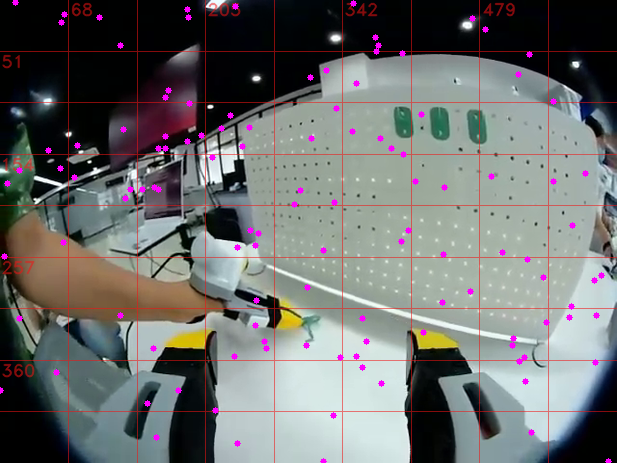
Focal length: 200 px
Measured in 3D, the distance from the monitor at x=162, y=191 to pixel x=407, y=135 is 0.867 m.
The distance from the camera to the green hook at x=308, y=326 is 0.330 m.
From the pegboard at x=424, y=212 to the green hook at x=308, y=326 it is 0.261 m.
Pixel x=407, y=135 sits 0.228 m from the camera.
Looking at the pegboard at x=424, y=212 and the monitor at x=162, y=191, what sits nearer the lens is the pegboard.
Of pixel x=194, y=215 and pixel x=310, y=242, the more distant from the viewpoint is pixel x=194, y=215.
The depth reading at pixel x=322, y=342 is 0.294 m.
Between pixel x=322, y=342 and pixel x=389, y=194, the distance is 0.249 m.
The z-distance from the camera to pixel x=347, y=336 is 0.302 m.
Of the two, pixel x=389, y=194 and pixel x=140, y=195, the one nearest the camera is pixel x=389, y=194.
